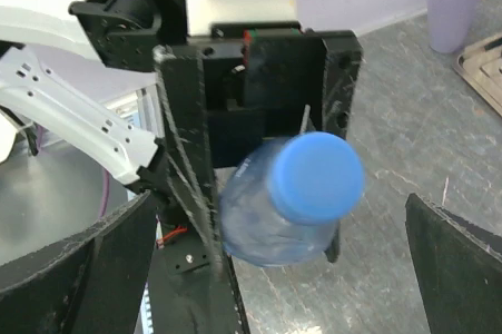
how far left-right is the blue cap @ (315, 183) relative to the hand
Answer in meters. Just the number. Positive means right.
+0.012

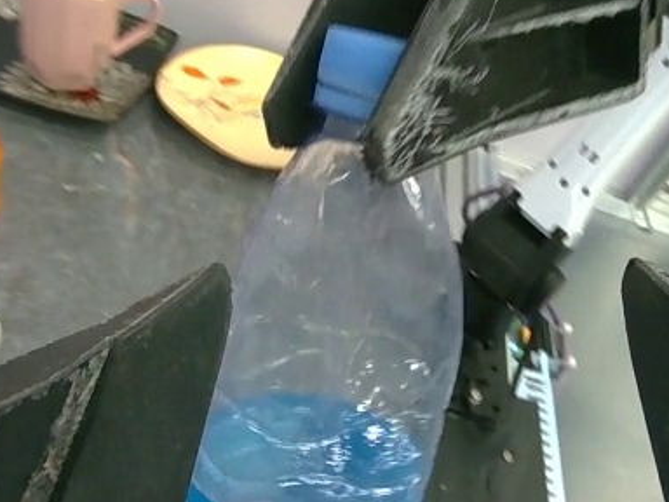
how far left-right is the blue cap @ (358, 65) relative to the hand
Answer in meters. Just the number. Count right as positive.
-0.015

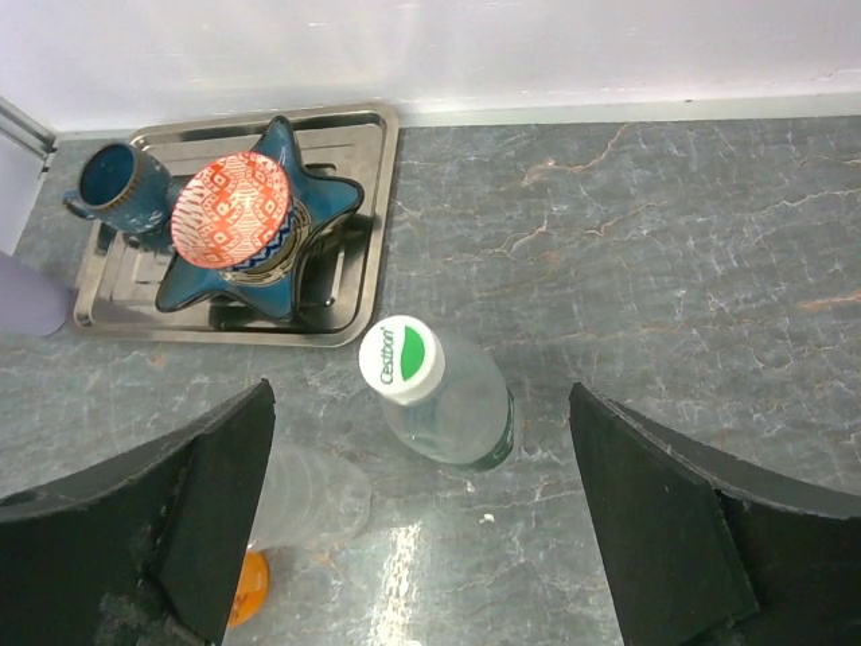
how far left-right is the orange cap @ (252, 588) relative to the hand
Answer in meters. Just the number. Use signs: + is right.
-0.130

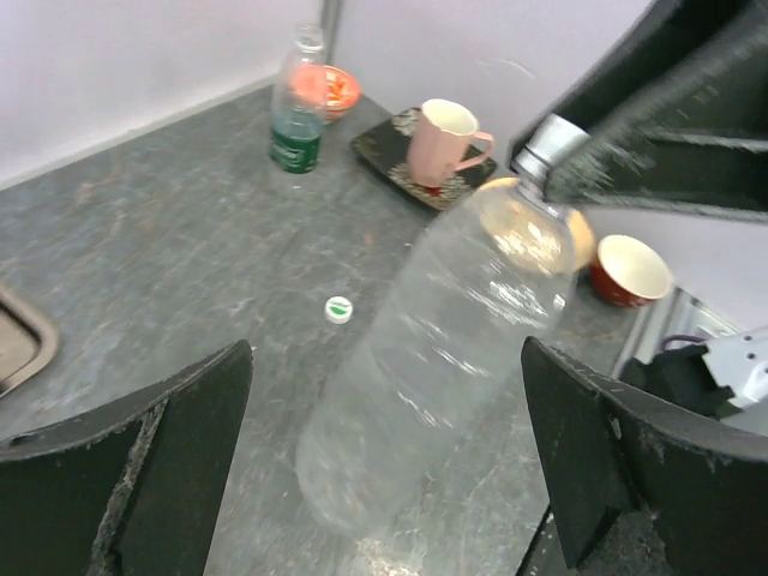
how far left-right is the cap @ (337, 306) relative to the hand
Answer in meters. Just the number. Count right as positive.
-0.061

